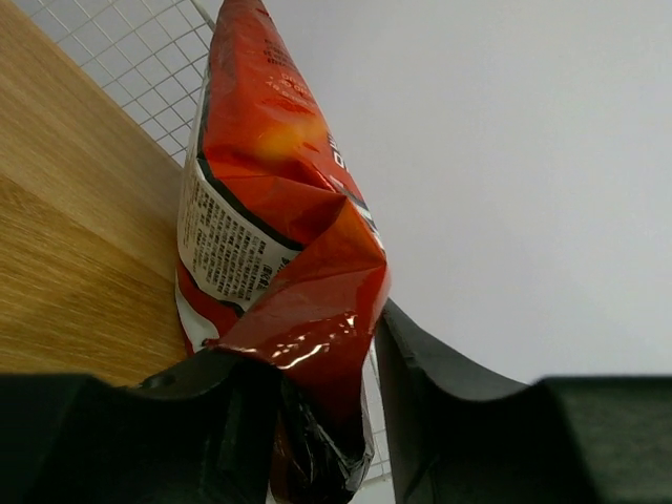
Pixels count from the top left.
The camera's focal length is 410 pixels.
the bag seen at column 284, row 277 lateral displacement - left: 12 mm
